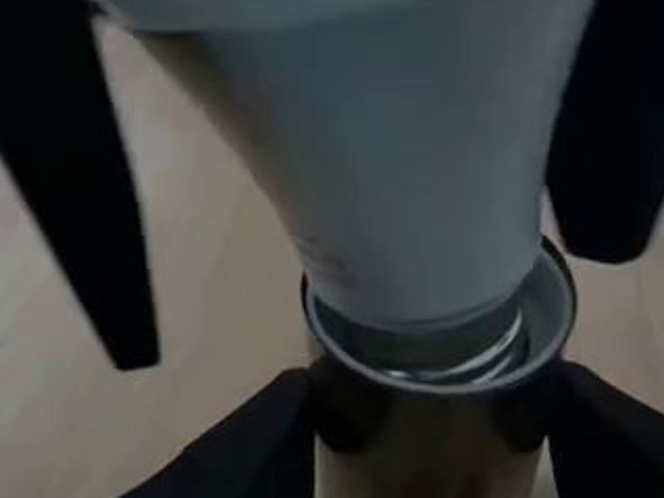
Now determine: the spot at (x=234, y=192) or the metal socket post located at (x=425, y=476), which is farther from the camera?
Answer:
The spot at (x=234, y=192)
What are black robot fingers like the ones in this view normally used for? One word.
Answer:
Grasping
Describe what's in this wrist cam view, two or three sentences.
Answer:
A white tapered object, which looks like the lower part of a light bulb, sits at the mouth of a tan cylinder with a metallic rim. Black gripper fingers come in from the upper left and upper right, and more black parts are around the cylinder lower down. The background is a pale, blurry, wood-like surface in dim light.
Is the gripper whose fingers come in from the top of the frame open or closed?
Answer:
It's open.
